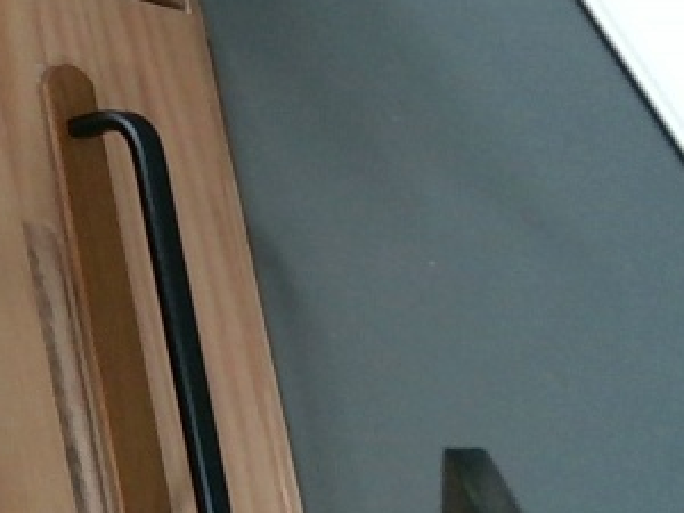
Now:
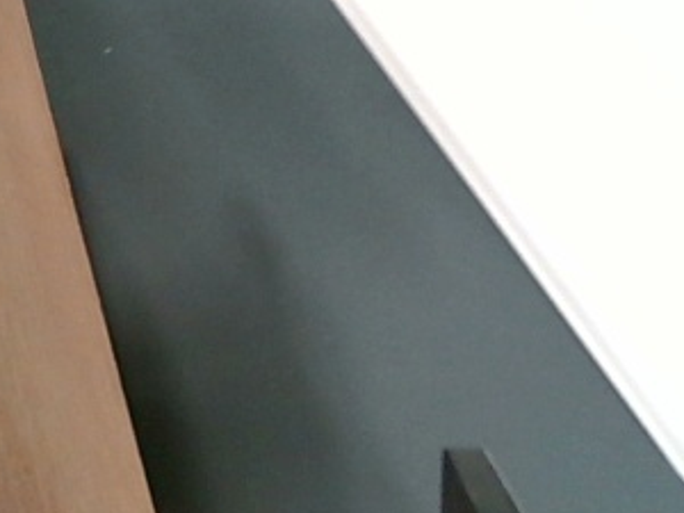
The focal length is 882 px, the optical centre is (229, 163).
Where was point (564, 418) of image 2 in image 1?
out of view
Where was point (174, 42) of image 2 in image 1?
out of view
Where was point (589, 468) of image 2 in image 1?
out of view
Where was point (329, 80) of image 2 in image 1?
out of view
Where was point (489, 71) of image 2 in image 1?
out of view
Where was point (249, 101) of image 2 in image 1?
out of view
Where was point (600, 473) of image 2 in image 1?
out of view
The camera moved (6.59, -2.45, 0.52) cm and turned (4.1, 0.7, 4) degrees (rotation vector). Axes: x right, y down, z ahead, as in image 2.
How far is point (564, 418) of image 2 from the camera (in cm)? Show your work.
Match in image 1: out of view, so can't triangulate
Depth ≈ 34.5 cm
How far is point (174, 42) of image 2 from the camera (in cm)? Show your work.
Match in image 1: out of view, so can't triangulate
Depth ≈ 42.0 cm
